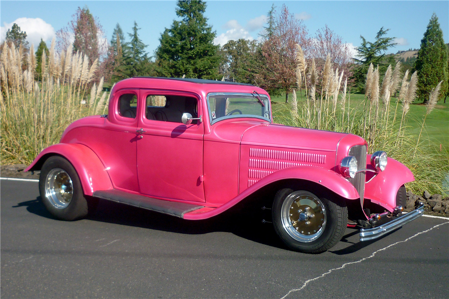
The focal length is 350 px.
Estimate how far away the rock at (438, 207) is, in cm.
538.3
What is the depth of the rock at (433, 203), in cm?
544.7
